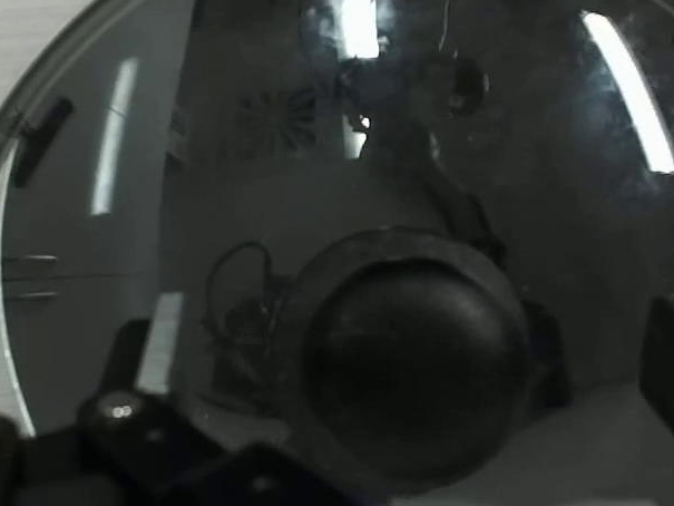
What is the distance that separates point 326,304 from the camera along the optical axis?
0.18 m

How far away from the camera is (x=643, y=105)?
209 mm

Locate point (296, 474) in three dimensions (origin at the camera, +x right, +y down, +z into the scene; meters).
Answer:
(-0.005, 0.026, 0.096)

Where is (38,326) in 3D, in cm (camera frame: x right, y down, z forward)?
(-7.9, 1.9, 21.0)

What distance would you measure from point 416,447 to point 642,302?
71 millimetres

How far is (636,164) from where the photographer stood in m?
0.21

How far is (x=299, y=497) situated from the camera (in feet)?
0.30

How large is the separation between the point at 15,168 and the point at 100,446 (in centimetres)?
12.6

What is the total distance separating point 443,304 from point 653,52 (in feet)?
0.30

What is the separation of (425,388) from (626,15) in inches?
4.30

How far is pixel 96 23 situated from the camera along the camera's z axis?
208mm

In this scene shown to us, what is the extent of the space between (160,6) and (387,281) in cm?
9.6

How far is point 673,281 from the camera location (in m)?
0.21

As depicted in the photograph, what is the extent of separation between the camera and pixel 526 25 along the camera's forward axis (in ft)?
0.68

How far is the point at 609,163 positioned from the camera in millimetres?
206

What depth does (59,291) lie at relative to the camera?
20.9 cm

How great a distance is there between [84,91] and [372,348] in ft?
0.34

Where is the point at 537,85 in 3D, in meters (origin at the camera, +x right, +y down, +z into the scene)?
(0.049, -0.041, 0.205)
